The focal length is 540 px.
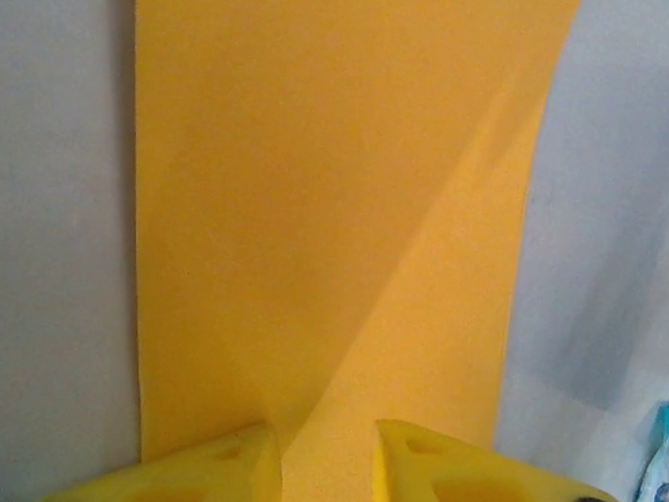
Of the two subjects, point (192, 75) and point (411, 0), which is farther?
point (411, 0)

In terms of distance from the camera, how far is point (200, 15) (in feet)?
0.214

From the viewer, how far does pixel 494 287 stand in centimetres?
13.2

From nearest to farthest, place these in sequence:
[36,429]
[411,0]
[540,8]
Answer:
[36,429] < [411,0] < [540,8]

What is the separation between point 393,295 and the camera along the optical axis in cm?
10.6

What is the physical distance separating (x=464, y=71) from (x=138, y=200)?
6.8 centimetres

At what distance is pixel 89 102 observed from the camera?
5.9 centimetres

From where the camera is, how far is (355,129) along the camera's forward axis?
0.088 m

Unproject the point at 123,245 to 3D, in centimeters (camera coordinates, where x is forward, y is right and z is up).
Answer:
(6.6, -2.7, 0.1)

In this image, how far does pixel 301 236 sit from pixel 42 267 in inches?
1.51

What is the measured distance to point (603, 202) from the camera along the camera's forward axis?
0.537 feet

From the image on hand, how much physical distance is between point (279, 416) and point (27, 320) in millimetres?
46

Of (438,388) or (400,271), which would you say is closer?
(400,271)

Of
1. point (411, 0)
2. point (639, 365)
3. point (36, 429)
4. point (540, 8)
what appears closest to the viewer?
point (36, 429)

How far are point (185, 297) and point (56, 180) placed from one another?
0.024m

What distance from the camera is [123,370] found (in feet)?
0.230

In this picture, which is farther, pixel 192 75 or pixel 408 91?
pixel 408 91

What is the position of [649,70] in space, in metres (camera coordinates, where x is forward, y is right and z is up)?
(0.162, 0.094, 0.054)

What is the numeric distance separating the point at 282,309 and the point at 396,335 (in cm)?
3.2

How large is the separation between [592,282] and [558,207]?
0.043 metres

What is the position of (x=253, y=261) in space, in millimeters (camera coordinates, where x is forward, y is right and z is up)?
(80, -12, -2)

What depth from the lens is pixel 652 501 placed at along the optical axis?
0.928ft

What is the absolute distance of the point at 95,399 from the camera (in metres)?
0.068
